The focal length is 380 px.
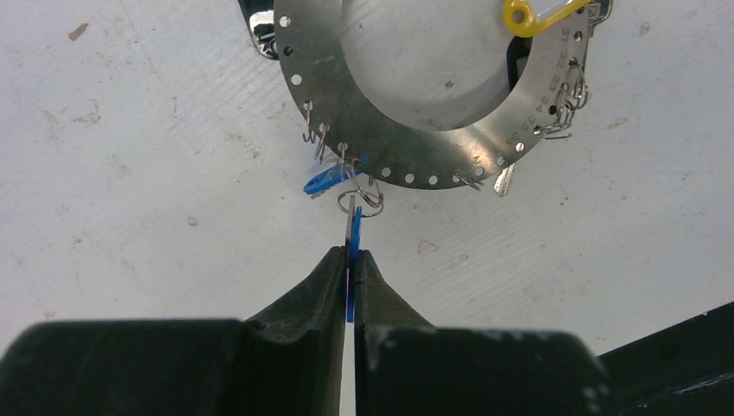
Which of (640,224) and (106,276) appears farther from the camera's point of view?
(106,276)

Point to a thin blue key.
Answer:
[356,234]

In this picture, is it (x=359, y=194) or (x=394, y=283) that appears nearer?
(x=359, y=194)

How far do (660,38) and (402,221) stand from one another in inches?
6.16

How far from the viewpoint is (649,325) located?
0.254 meters

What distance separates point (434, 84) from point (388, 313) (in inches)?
5.59

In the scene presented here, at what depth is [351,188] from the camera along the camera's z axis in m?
0.215

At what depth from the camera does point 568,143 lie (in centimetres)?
20.1

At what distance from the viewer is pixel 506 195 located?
215 mm

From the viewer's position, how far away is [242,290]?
24.7 cm

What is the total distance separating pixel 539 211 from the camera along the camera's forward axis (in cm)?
21.9

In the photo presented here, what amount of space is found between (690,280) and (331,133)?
0.246m

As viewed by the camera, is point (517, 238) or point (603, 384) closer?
point (603, 384)

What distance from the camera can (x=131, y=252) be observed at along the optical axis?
9.29 inches

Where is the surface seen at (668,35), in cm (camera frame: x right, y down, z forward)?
(14.6, -8.5, 17.8)

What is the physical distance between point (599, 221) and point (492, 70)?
0.113m

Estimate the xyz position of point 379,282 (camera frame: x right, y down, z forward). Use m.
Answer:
(0.004, 0.020, 0.106)

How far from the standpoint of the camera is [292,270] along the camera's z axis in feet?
0.785
